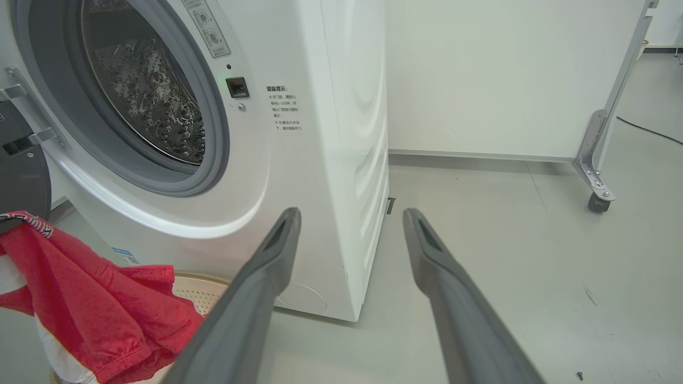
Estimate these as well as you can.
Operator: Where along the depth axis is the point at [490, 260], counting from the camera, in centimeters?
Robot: 62.3
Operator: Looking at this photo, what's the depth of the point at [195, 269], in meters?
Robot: 0.541
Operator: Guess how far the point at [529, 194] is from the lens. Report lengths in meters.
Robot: 0.781
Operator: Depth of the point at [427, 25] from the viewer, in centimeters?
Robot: 68.5
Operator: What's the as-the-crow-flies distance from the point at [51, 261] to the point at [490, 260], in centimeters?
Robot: 75.8
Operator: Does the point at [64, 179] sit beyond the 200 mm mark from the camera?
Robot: yes
